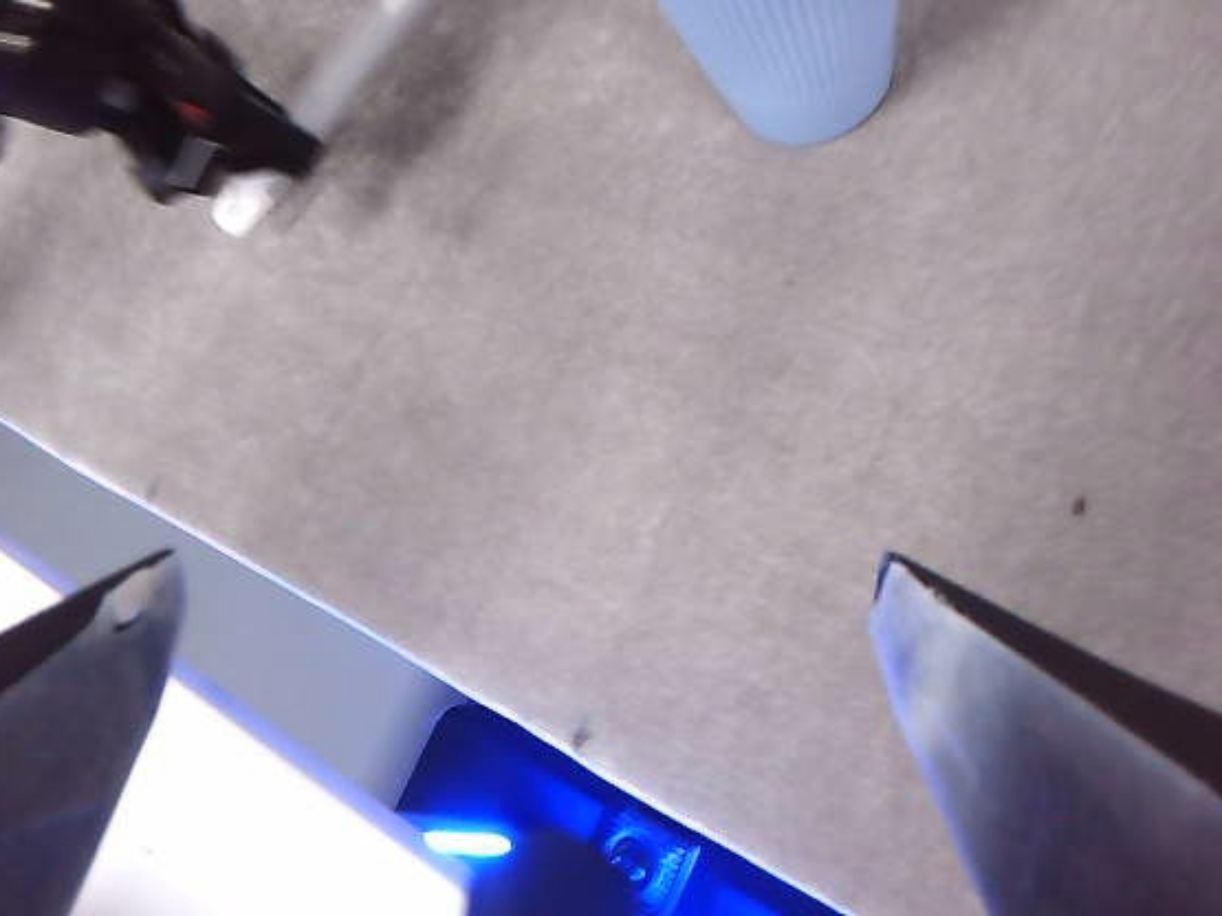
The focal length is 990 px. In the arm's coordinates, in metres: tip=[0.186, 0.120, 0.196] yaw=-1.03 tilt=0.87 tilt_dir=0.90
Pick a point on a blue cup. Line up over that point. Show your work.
Blue cup: pixel (769, 23)
Spot straight below the gripper: (769, 722)
Offset right in the picture ≈ 0.030 m
Offset up in the picture ≈ 0.176 m
Picture right, in the arm's axes = (cos(yaw), sin(yaw)) = (cos(-1.03), sin(-1.03)) = (0.515, -0.857)
Picture up, in the arm's axes = (-sin(yaw), cos(yaw)) = (0.857, 0.515)
Move = offset right * picture right + offset up * picture up = 0.030 * (0.515, -0.857) + 0.176 * (0.857, 0.515) = (0.166, 0.065) m
Target = tip + move = (0.186, 0.120) + (0.166, 0.065) = (0.352, 0.185) m
Length of the move = sqrt(0.166^2 + 0.065^2) = 0.178 m
Lined up before the move (within 0.02 m)? 0.178 >= 0.02, so no
